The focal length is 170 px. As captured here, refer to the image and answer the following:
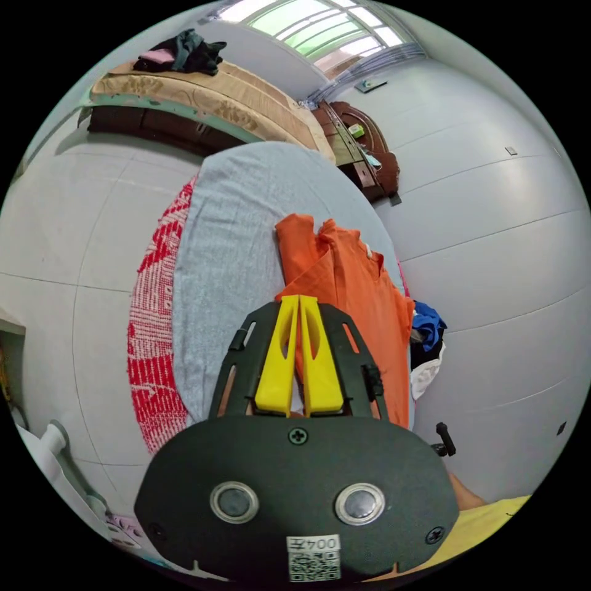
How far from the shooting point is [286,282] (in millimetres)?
300
